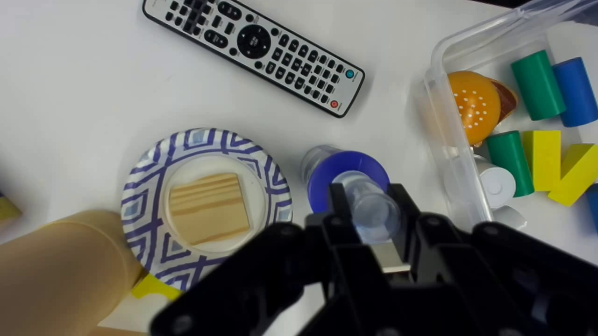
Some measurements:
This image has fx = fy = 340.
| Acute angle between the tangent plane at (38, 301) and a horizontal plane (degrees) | 89 |
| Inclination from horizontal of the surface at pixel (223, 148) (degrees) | 62 |
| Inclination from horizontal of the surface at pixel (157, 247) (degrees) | 63 |
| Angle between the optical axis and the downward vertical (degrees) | 7 |
